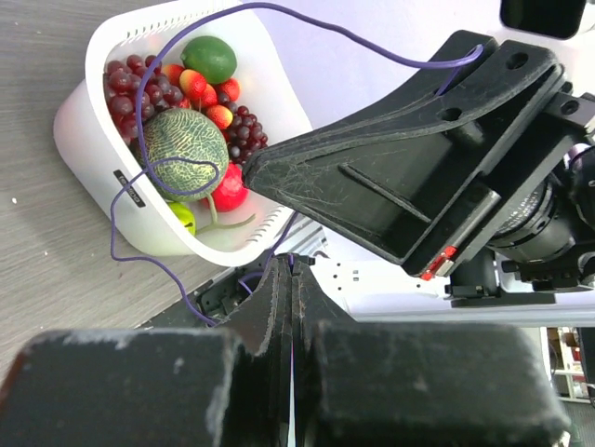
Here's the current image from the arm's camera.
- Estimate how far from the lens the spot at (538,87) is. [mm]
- 137 millimetres.
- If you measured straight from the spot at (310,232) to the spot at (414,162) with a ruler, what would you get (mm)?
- 697 millimetres.
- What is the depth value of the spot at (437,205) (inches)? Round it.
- 6 inches.
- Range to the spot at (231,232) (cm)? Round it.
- 50 centimetres.
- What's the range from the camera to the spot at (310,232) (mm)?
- 847 millimetres.
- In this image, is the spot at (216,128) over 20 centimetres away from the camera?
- Yep.
